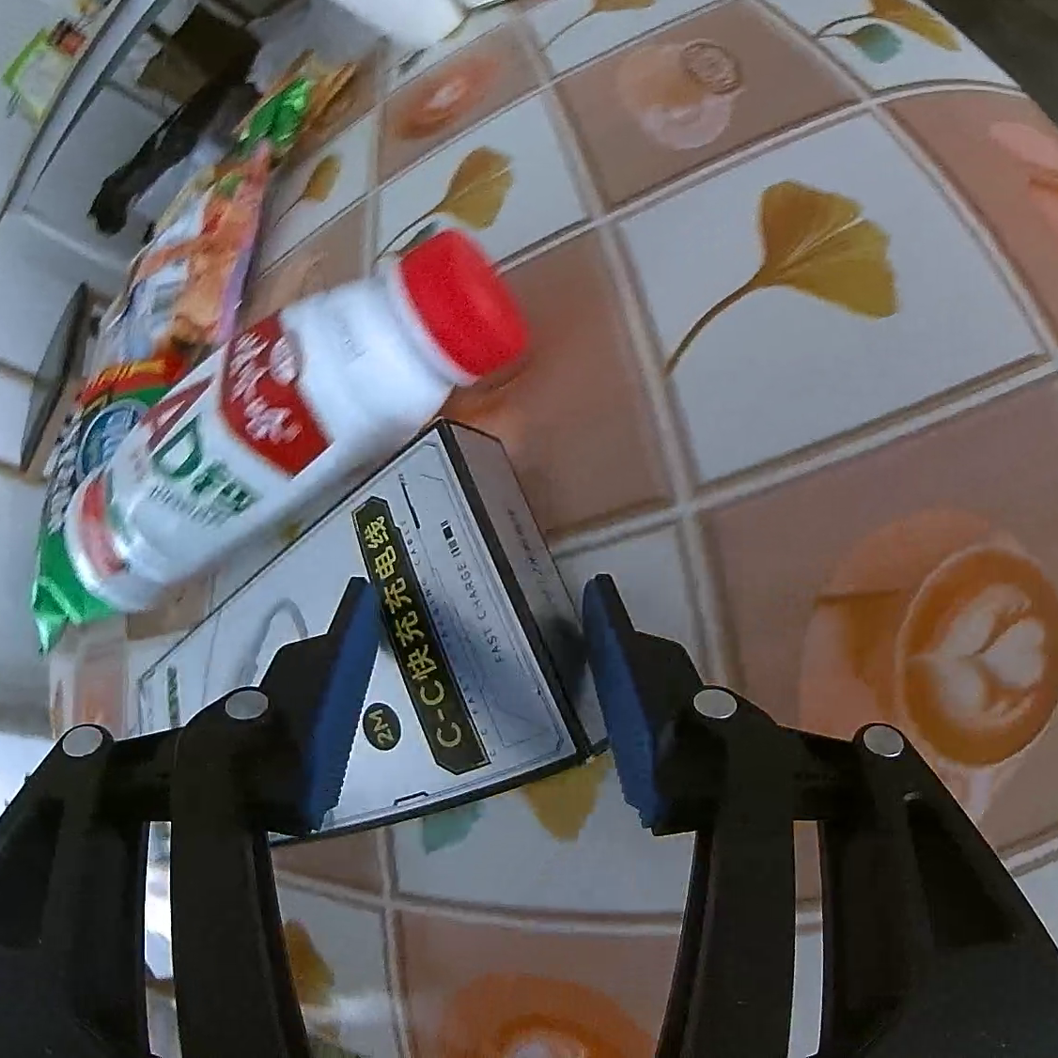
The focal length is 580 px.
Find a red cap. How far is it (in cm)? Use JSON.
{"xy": [460, 305], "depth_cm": 13.4}
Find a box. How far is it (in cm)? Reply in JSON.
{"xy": [460, 664], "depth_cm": 10.8}
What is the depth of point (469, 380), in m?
0.15
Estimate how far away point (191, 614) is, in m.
0.23
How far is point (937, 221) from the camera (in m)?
0.10
